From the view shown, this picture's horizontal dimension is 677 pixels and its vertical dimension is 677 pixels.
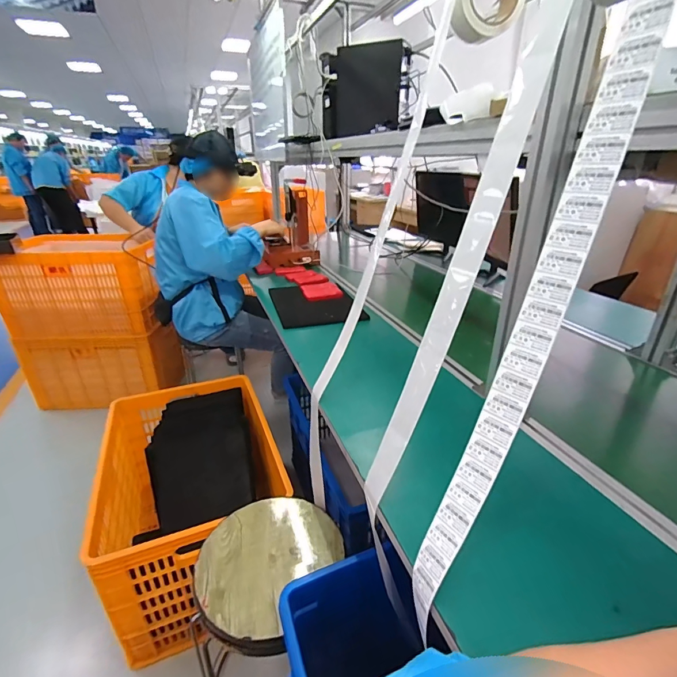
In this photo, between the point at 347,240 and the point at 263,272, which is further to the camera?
the point at 347,240

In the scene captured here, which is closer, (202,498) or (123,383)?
(202,498)

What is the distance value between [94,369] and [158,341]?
1.051 ft

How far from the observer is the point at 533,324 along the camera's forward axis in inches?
15.52

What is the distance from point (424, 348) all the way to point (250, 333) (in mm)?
1128

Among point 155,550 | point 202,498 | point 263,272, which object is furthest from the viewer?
point 263,272

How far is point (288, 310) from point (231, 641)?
0.761m

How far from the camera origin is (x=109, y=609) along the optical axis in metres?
0.838

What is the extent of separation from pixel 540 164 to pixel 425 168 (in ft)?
3.787

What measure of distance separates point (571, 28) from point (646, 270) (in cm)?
195.5

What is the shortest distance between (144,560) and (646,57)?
1.131 m

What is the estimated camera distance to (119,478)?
112.8 centimetres

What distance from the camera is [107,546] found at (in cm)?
92.0

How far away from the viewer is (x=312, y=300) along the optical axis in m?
1.182

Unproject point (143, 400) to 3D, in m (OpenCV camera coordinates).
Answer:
(-0.664, 0.212, 1.308)

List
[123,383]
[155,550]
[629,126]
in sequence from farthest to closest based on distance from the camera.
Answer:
[123,383]
[155,550]
[629,126]

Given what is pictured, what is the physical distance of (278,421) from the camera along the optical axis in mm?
1817

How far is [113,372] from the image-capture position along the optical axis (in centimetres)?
180.1

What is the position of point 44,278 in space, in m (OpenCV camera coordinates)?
(-1.198, -0.243, 1.570)

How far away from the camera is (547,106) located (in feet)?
1.711

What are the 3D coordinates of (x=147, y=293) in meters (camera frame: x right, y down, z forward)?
(-0.851, -0.201, 1.717)

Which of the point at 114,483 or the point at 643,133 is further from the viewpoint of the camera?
the point at 114,483

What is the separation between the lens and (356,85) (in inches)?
50.89
